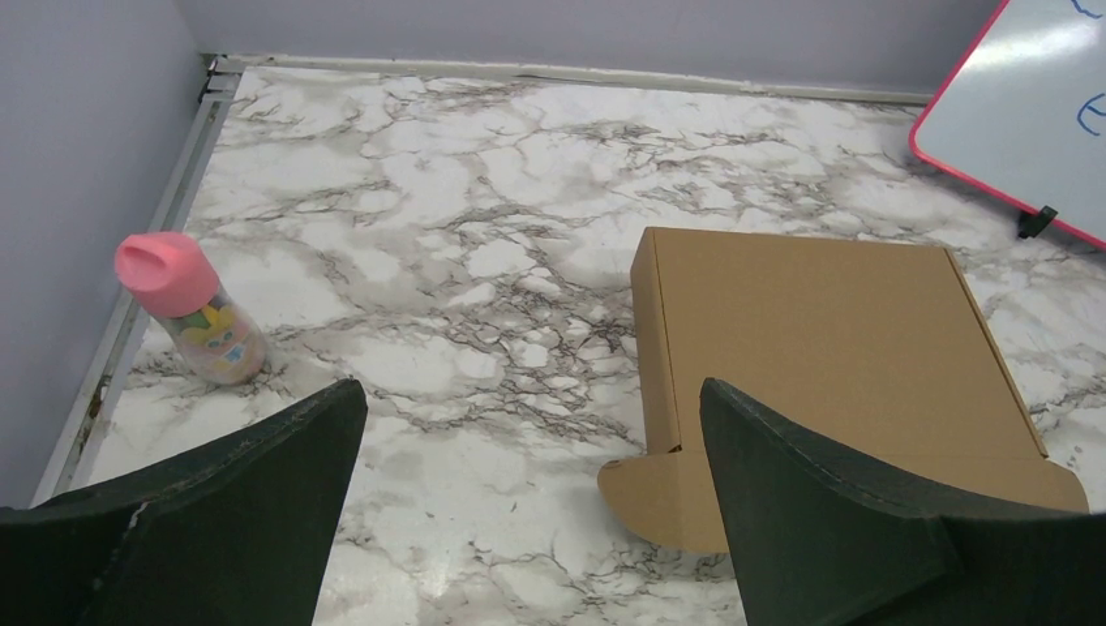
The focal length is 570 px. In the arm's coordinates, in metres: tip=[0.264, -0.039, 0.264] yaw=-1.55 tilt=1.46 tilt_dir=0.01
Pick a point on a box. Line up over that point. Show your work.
Box: at (835, 325)
Spot straight below the gripper: (505, 570)
Offset right in the image ≈ 0.233 m
Offset up in the image ≈ 0.158 m
Image right, in the arm's axes = (cos(yaw), sin(yaw)) = (cos(-1.55), sin(-1.55)) = (0.021, -1.000)
Image up, in the arm's axes = (-sin(yaw), cos(yaw)) = (1.000, 0.021)
Move = offset right * image right + offset up * image up = 0.233 * (0.021, -1.000) + 0.158 * (1.000, 0.021) = (0.163, -0.230) m
Goal = tip + move = (0.264, -0.039) + (0.163, -0.230) = (0.427, -0.269) m
Distance to move = sqrt(0.163^2 + (-0.230)^2) = 0.282 m
Already lined up (within 0.02 m)? 0.282 >= 0.02, so no
